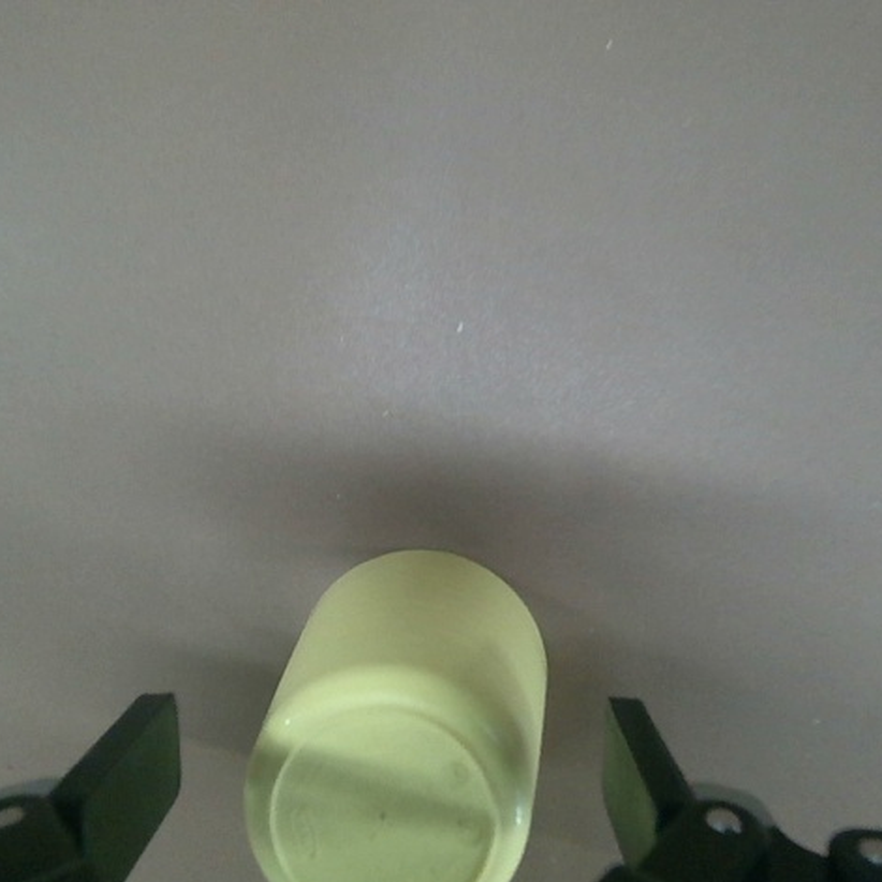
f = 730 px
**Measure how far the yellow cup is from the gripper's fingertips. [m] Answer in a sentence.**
Right now, the yellow cup is 0.028 m from the gripper tips.

